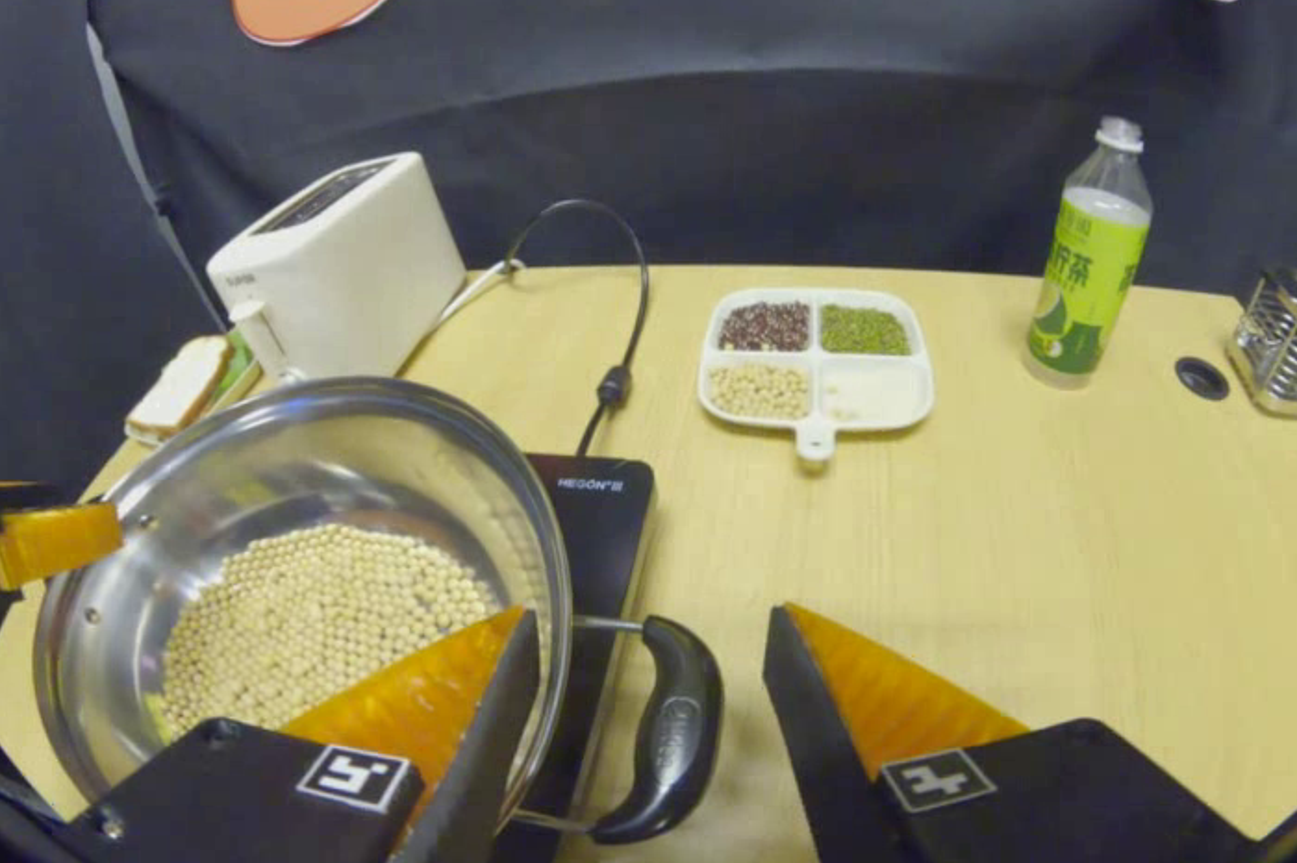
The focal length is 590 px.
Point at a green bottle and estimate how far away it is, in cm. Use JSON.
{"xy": [1101, 212], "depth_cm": 27.5}
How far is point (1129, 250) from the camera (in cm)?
27.8
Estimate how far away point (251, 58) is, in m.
0.51
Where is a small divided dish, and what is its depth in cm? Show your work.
Pixel: (871, 387)
Opposite edges: (699, 372), (933, 378)
Apparent span = √((933 − 699)² + (378 − 372)²) = 234 px
Physical span ≈ 16.5 cm
Depth = focal length × physical span / apparent span = 590 × 16.5 / 234 = 41.6 cm
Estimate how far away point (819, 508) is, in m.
0.33
